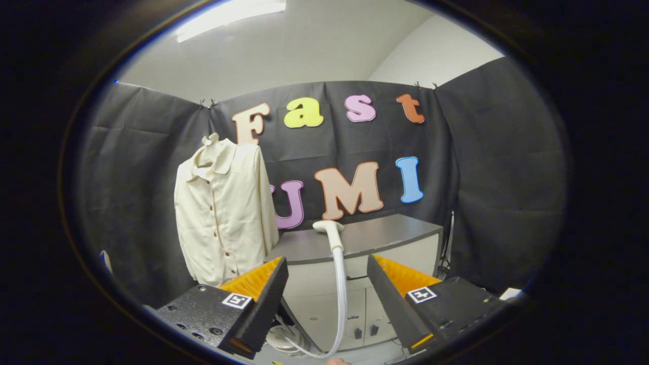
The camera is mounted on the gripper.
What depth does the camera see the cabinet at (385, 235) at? 45.0cm.
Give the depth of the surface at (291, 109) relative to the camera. 88.3cm.
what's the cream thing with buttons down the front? A long-sleeved button-up shirt
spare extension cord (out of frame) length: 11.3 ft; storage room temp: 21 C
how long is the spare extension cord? The spare extension cord is 11.3 ft long.
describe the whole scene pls A fisheye camera looks out over two black gripper jaws with orange inner pads and square black-and-white markers. Ahead is a low cabinet with a dark top and light front, with a white handheld tool on a hose at its edge and a cream shirt hanging to the left. Black curtains behind carry big colorful letters, and a ceiling light shows at the top.
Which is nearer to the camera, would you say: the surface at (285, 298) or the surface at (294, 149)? The surface at (285, 298).
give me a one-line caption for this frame A fisheye view from a two-jaw gripper facing a hanging cream shirt, a cabinet with a white hose-fed handheld tool on it, and colorful letters on a black curtain.
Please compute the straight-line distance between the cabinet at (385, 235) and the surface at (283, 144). 73.8cm.
